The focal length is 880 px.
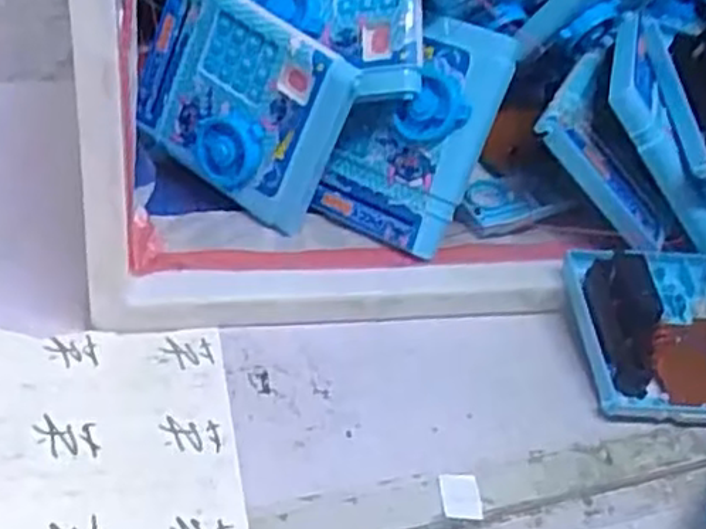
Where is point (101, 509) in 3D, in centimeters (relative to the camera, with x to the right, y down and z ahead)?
(-12.4, 12.1, 43.8)

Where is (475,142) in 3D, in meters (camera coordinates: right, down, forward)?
(0.085, -0.084, 0.605)

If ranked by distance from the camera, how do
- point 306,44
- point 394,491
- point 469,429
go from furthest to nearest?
point 306,44, point 469,429, point 394,491

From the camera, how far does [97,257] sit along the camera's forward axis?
518mm

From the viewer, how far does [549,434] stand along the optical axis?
0.519 metres

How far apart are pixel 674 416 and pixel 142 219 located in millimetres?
361

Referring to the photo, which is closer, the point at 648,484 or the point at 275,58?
the point at 648,484

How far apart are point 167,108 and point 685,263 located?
1.293 feet

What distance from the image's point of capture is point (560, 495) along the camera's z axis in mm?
484

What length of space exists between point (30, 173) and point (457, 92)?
346 millimetres

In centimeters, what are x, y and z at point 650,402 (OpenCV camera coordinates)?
(18.0, 8.3, 53.3)

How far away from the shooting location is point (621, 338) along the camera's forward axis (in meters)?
0.554

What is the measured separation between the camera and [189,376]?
52.9cm

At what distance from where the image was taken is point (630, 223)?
0.619 meters

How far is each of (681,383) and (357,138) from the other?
27.3 centimetres

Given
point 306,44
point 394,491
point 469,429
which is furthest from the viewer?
point 306,44

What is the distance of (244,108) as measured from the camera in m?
0.619

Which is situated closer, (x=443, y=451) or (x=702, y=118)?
(x=443, y=451)

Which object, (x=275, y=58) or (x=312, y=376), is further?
(x=275, y=58)

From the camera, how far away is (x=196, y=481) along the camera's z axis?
0.465 meters

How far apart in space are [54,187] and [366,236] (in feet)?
0.792

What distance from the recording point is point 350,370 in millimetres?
551

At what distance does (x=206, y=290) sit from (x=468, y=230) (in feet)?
0.668
